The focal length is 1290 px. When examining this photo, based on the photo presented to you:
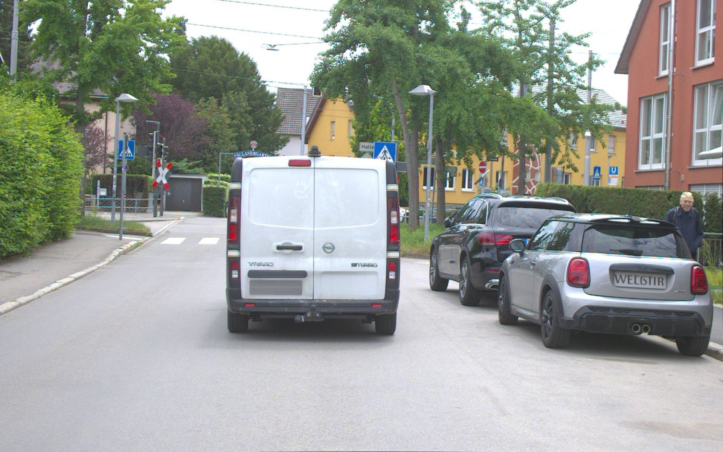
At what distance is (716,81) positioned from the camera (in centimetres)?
3458

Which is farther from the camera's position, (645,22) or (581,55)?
(581,55)

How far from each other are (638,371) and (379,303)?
2.66 meters

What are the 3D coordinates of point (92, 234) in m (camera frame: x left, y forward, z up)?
(7.27, 35.22, -0.37)

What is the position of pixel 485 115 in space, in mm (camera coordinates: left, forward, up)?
(-4052, 41504, 3377)

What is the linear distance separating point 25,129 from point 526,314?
39.7 ft

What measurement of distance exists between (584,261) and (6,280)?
11.0m

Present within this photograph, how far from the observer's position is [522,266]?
51.1 feet

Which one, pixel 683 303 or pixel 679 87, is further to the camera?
pixel 679 87

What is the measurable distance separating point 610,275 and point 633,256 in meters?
0.32

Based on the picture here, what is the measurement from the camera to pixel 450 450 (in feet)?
25.9

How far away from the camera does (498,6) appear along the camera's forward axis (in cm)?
5067

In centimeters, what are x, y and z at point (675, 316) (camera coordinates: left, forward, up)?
(-321, 1309, -96)

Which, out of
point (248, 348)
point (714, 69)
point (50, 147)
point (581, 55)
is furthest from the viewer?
point (581, 55)

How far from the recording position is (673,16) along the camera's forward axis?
125ft

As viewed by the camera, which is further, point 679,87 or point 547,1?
point 547,1

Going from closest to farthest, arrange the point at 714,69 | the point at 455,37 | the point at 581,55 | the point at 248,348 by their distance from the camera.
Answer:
the point at 248,348 → the point at 714,69 → the point at 455,37 → the point at 581,55

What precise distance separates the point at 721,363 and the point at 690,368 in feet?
2.87

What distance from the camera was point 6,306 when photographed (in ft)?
55.2

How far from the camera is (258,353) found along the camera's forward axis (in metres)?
12.4

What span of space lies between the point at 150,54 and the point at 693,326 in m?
32.5

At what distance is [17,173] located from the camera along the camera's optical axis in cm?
2481

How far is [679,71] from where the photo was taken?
3755 centimetres
